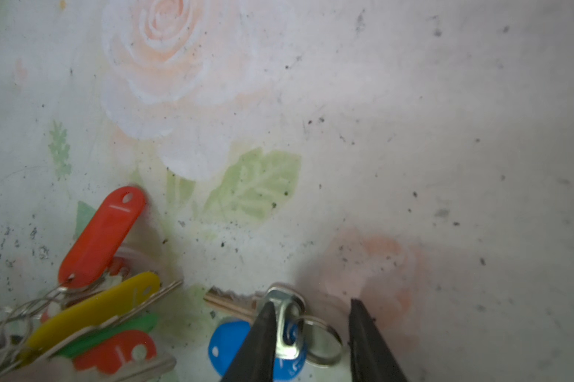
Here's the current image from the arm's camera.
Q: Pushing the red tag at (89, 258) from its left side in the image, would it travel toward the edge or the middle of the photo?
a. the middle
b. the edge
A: a. the middle
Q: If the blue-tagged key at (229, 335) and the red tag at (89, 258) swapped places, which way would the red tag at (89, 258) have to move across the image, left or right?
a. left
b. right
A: b. right
